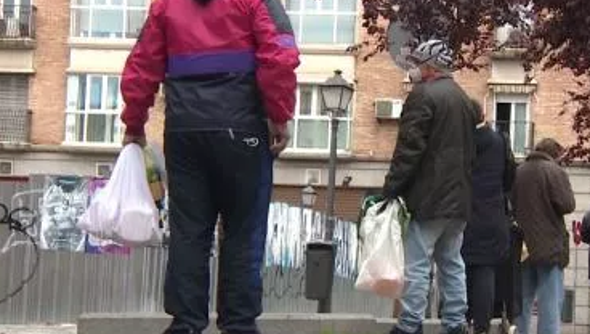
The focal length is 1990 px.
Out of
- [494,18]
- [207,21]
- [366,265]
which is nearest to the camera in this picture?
[207,21]

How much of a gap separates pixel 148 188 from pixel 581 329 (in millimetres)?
44345

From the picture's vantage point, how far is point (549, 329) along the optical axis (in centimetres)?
1573

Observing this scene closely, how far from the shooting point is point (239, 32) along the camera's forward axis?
357 inches

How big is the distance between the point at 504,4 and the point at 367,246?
6.86 m

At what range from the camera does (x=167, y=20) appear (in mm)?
9212

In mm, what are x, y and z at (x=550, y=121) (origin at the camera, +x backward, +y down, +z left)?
(-55421, -1277, -7145)

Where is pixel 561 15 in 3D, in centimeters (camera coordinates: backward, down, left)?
(-2659, -203, -358)

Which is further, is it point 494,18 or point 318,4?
point 318,4

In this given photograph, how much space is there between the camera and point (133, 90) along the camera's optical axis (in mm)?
9205

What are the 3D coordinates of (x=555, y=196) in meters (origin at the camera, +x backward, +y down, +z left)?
(-15.49, 0.23, -2.03)

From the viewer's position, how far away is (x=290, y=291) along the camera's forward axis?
27067 mm

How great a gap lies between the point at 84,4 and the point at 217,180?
47.7 m

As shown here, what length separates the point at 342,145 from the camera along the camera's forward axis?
55369 mm

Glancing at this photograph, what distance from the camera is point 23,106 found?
56324mm

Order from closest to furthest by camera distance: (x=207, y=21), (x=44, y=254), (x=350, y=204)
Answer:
(x=207, y=21) < (x=44, y=254) < (x=350, y=204)

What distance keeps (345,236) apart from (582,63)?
6.02m

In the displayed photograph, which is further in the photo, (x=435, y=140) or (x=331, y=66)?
(x=331, y=66)

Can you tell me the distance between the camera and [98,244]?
27.3m

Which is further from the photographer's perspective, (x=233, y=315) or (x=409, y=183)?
(x=409, y=183)

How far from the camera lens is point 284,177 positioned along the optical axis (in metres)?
55.2

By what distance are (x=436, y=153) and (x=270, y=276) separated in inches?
606

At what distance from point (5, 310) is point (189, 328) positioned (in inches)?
721
